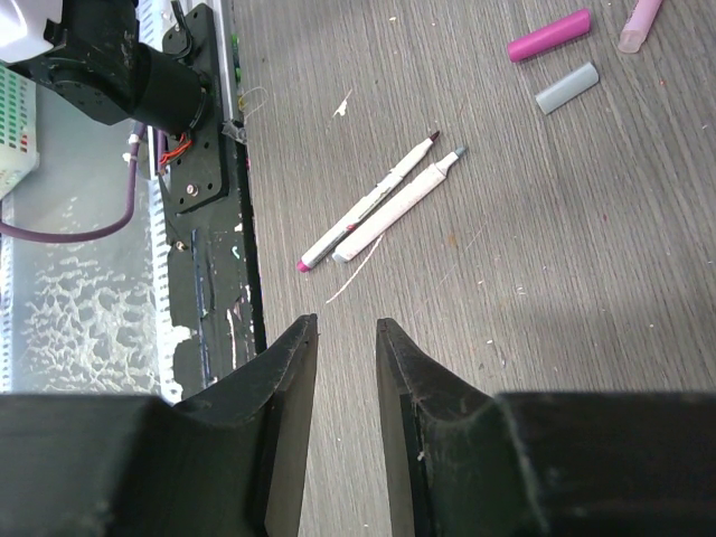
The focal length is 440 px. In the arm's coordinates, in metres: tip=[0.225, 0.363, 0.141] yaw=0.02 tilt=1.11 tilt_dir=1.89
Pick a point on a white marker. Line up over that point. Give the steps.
White marker: at (433, 176)
Going straight down, the gripper lands at: (461, 333)
Error right in the picture ≈ -0.010 m
Error up in the picture ≈ 0.096 m
Picture right, in the arm's axes = (cos(yaw), sin(yaw)) = (cos(0.02), sin(0.02)) = (1.000, 0.020)
Picture up, in the arm's axes = (-sin(yaw), cos(yaw)) = (-0.020, 1.000)
Move = error right × picture right + error up × picture up = -0.010 × (1.000, 0.020) + 0.096 × (-0.020, 1.000) = (-0.012, 0.096) m
New position = tip + move = (0.225, 0.363) + (-0.012, 0.096) = (0.213, 0.459) m
Length of the move = √((-0.012)² + 0.096²) = 0.097 m
Lined up already (within 0.02 m)? 0.097 ≥ 0.02, so no
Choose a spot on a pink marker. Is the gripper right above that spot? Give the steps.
Pink marker: at (575, 25)
Going straight down, the gripper lands at: (461, 333)
Error right in the picture ≈ 0.074 m
Error up in the picture ≈ 0.160 m
Picture right, in the arm's axes = (cos(yaw), sin(yaw)) = (cos(0.02), sin(0.02)) = (1.000, 0.020)
Picture up, in the arm's axes = (-sin(yaw), cos(yaw)) = (-0.020, 1.000)
Move = error right × picture right + error up × picture up = 0.074 × (1.000, 0.020) + 0.160 × (-0.020, 1.000) = (0.071, 0.161) m
New position = tip + move = (0.225, 0.363) + (0.071, 0.161) = (0.296, 0.524) m
Length of the move = √(0.071² + 0.161²) = 0.176 m
Lined up (within 0.02 m)? 0.176 ≥ 0.02, so no
